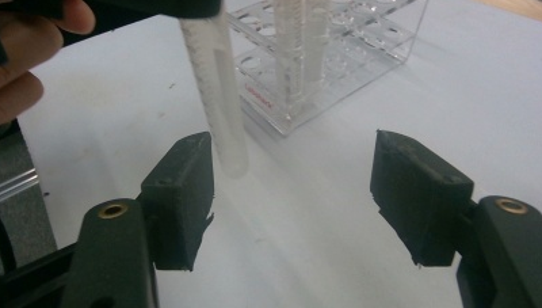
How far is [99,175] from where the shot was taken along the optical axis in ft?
0.740

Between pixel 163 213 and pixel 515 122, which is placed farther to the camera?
pixel 515 122

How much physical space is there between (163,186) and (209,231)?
12.8 cm

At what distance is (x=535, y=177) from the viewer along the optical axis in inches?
7.95

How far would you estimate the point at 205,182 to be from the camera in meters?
0.093

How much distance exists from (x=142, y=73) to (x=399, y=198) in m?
0.292

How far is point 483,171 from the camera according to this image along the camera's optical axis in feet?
0.679

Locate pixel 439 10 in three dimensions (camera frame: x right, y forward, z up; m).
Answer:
(0.203, 0.352, 0.173)

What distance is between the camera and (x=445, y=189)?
72mm

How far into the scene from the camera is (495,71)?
0.275 m

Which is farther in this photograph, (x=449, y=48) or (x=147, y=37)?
(x=147, y=37)

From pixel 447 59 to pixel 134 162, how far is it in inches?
12.04

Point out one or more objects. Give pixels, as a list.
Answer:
- tube (218, 95)

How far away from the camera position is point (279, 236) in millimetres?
186

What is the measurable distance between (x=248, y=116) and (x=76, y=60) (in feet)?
0.730

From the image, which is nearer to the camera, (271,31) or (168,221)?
(168,221)

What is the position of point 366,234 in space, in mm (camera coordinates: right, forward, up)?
(60, 184, -50)

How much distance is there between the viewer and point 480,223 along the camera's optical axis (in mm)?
68
